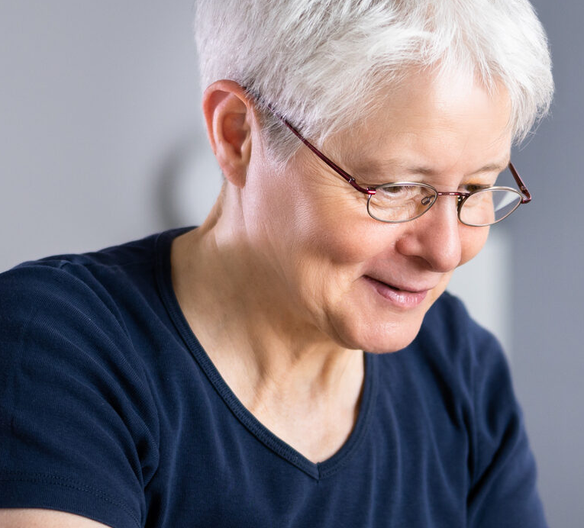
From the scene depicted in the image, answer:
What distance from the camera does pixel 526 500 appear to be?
4.62 feet

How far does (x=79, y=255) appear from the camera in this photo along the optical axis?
1273 millimetres

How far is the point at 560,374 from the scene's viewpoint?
352 centimetres

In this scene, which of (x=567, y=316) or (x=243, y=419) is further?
(x=567, y=316)

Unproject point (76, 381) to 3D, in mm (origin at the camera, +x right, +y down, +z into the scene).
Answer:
(-158, 86, 1086)

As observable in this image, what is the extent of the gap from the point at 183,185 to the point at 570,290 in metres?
1.23

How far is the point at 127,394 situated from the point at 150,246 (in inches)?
8.6

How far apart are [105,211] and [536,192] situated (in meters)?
1.24

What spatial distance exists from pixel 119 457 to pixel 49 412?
66 millimetres

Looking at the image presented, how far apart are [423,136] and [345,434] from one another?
316 mm

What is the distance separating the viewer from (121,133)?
13.8 feet

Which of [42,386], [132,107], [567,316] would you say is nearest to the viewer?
[42,386]

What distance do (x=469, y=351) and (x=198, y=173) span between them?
9.29 ft

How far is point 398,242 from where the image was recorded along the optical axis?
3.91 ft

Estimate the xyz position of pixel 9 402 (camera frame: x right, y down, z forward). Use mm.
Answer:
(-200, 99, 1052)

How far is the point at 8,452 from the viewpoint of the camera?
1.02 meters

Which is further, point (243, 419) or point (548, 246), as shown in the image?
point (548, 246)

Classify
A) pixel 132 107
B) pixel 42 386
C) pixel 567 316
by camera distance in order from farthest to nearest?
pixel 132 107, pixel 567 316, pixel 42 386

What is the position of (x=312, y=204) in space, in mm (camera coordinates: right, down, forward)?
(17, -48, 1181)

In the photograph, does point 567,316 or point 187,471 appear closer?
point 187,471

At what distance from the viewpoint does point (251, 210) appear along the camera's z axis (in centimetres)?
125

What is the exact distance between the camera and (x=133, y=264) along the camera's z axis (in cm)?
128

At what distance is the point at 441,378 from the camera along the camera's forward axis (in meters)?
1.42
